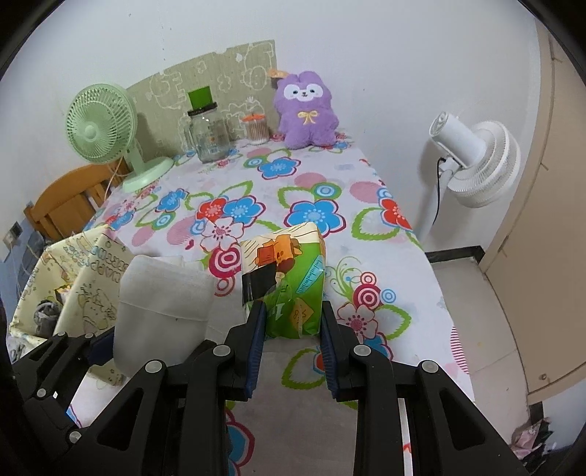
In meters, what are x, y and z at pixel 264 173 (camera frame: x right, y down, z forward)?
(-0.051, -0.148, 0.411)

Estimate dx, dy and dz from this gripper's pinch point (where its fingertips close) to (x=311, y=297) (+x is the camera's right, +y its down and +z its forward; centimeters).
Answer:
(0.9, -1.3, -1.8)

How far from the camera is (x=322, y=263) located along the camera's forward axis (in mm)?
121

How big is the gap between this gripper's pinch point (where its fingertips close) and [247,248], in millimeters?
51

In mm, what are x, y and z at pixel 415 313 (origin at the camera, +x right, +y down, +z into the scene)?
(120, 61, 189)

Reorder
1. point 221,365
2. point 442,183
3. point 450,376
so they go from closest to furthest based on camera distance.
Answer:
point 221,365 < point 450,376 < point 442,183

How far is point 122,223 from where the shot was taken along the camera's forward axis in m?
0.380

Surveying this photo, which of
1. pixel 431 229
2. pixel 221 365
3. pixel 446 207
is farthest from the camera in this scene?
pixel 431 229

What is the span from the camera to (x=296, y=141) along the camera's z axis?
0.463 meters

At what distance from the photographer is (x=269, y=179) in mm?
391

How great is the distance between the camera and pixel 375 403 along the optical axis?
52 mm

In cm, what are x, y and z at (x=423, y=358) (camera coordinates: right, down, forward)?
(11.7, 9.5, 15.8)

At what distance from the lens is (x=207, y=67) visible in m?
0.425

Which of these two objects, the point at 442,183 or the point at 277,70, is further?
the point at 442,183

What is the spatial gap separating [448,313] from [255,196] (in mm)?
318

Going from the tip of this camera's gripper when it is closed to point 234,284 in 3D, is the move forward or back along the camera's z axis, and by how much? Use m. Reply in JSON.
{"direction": "forward", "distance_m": 0.111}

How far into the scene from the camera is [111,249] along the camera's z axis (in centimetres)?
18.3

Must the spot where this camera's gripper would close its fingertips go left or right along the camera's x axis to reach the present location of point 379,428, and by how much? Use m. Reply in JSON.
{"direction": "right", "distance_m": 0.022}

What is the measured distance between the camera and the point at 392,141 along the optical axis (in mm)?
603

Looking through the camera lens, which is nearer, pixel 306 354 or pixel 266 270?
pixel 266 270

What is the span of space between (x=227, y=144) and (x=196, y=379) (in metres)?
0.548

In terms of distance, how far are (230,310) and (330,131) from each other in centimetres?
43.5

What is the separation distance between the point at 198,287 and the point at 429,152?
80.8 cm

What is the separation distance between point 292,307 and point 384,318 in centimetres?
12.4

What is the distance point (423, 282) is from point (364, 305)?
0.073m

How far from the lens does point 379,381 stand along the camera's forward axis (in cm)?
6.0

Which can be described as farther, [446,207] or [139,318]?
[446,207]
